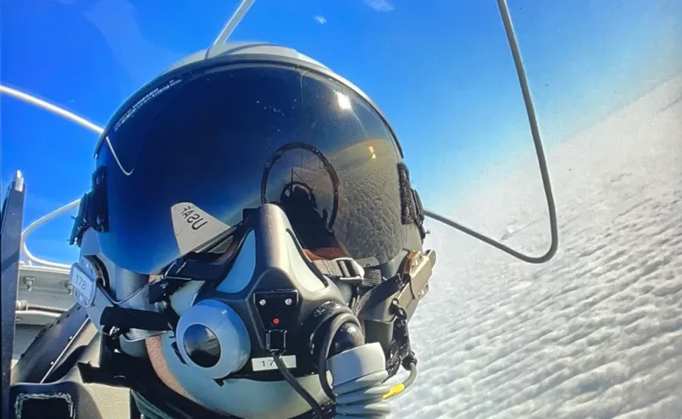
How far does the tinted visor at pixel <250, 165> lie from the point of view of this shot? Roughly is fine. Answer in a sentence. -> In this image, the depth of the tinted visor at pixel <250, 165> is roughly 25 inches.
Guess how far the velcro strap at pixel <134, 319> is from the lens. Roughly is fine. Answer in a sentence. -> The velcro strap at pixel <134, 319> lies at roughly 24 inches from the camera.
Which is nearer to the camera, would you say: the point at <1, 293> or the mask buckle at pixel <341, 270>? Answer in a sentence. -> In this photo, of the point at <1, 293> and the mask buckle at pixel <341, 270>, the one closer to the camera is the point at <1, 293>.
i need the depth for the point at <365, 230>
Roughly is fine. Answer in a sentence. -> The range from the camera to the point at <365, 230> is 26 inches.
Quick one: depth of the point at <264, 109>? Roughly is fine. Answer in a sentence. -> Looking through the camera, the point at <264, 109> is about 26 inches away.
